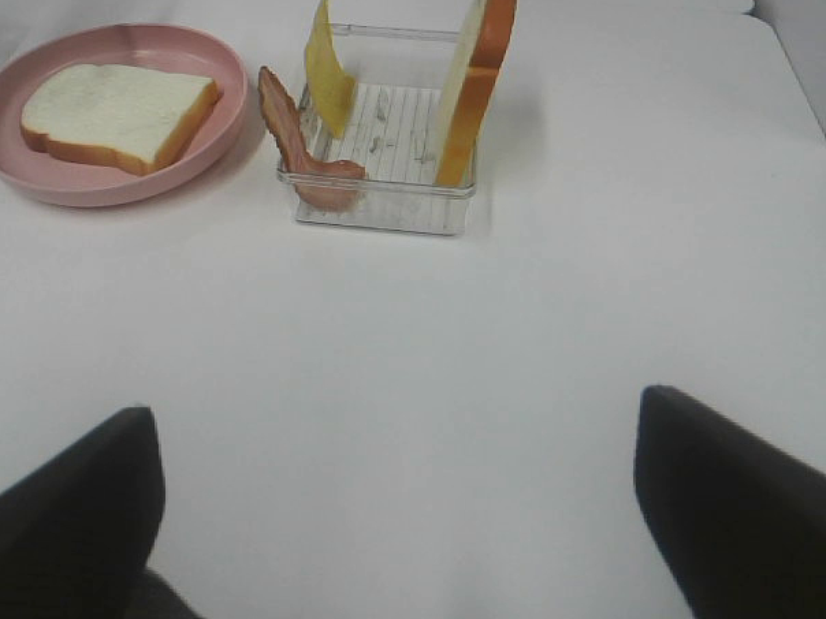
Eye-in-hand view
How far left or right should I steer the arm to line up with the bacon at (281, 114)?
I'd say 6.3 cm to the left.
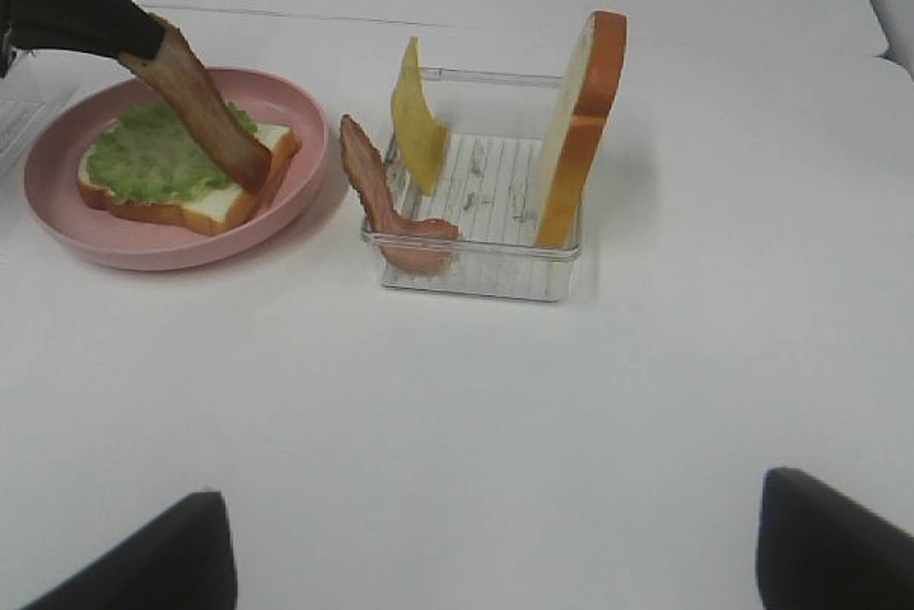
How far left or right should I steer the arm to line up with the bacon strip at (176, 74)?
I'd say 17.4 cm to the left.
